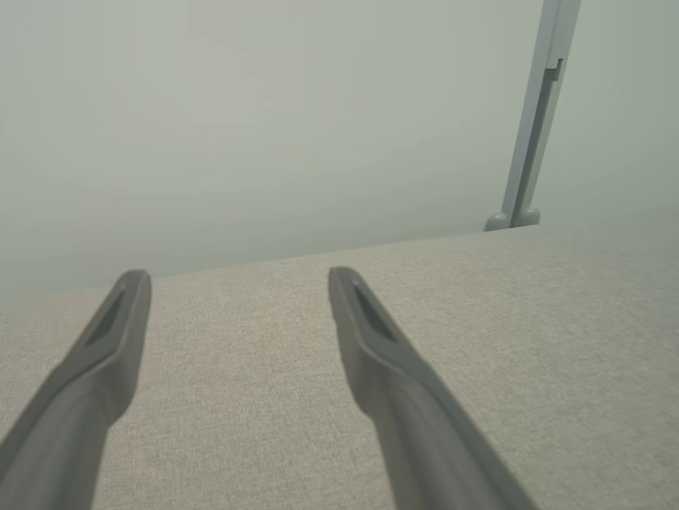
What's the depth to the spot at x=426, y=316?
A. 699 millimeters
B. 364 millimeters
B
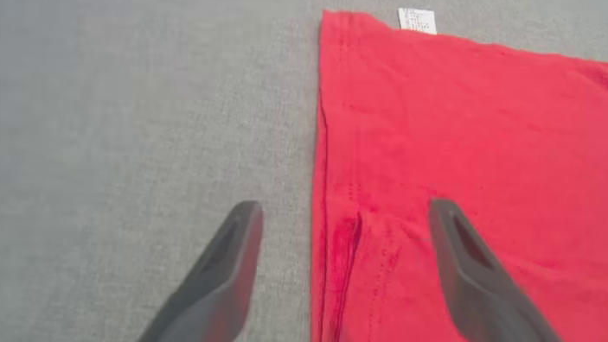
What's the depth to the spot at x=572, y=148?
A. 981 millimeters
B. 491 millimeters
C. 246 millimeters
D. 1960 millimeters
C
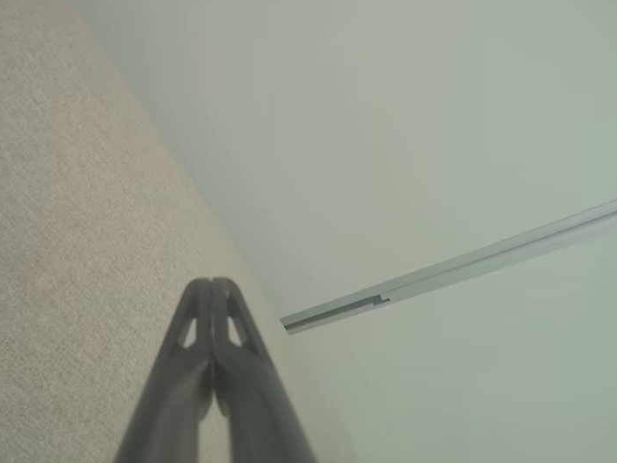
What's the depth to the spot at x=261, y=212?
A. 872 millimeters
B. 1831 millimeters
A
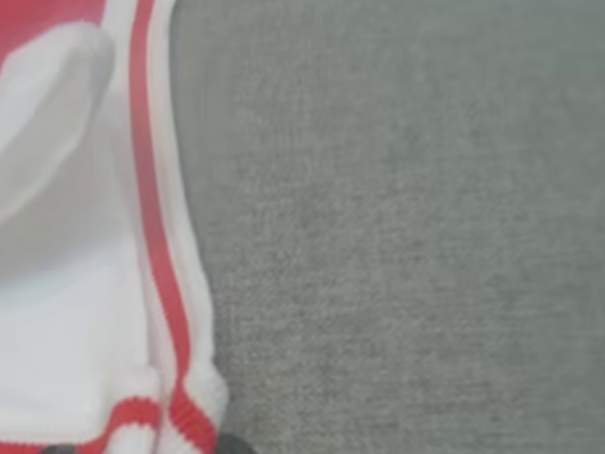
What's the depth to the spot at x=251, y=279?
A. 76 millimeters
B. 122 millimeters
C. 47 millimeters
B
